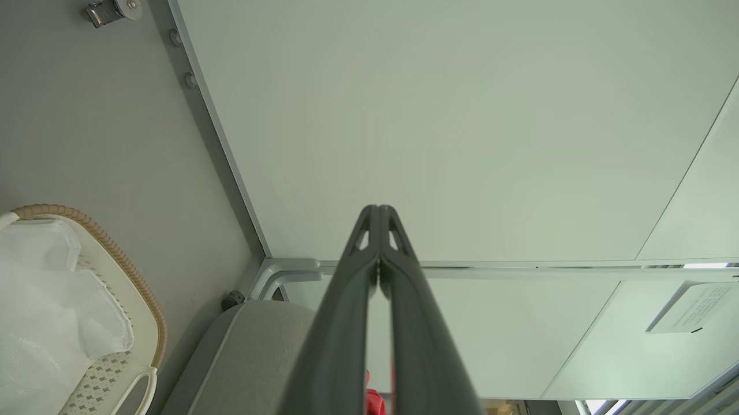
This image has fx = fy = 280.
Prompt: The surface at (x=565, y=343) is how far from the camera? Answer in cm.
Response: 110.0 centimeters

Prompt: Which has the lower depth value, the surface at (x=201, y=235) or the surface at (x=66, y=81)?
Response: the surface at (x=66, y=81)

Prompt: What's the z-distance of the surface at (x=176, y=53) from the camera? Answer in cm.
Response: 62.8 centimeters

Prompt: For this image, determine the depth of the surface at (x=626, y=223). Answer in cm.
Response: 76.0 centimeters

